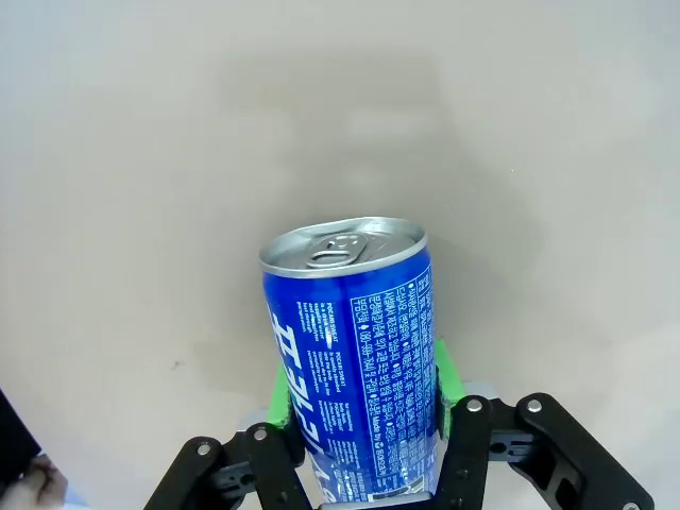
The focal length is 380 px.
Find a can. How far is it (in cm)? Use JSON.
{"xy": [347, 282], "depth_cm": 9.4}
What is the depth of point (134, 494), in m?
0.21
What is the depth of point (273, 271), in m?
0.10
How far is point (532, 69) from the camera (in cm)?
11.4
